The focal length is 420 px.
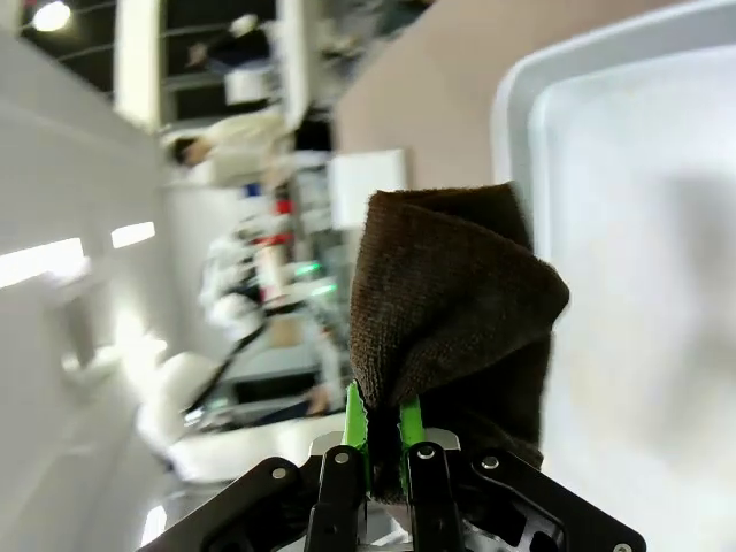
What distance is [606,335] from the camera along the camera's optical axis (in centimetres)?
25.0

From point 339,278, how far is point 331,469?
2.246 m

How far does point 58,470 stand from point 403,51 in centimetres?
282.4

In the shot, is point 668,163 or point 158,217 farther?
point 158,217

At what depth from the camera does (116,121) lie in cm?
366.0

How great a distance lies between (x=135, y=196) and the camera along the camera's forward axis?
4.168 metres

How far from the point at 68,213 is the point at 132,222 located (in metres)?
1.428

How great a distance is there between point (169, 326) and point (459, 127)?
5099 millimetres

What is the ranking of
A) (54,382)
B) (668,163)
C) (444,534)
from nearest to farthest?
(444,534)
(668,163)
(54,382)

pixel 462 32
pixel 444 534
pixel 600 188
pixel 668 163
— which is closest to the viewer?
pixel 444 534

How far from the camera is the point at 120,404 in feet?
10.061

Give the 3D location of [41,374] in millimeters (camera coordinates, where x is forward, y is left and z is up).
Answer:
(2008, 2027, -558)

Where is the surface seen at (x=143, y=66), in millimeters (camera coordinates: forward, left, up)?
(4430, 2949, 2867)

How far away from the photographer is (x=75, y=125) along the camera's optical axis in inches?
107.10

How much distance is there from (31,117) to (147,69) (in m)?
3.041

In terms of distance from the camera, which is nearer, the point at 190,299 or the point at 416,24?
the point at 416,24

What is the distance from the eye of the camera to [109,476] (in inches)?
99.69

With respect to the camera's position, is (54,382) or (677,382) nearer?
(677,382)

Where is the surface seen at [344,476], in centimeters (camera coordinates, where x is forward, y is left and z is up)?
(9.8, 0.6, -4.8)

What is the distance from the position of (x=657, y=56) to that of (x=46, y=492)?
287.9 cm

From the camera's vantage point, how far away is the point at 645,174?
0.198 metres

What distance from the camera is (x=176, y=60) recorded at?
16.088ft

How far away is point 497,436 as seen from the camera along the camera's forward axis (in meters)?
0.149
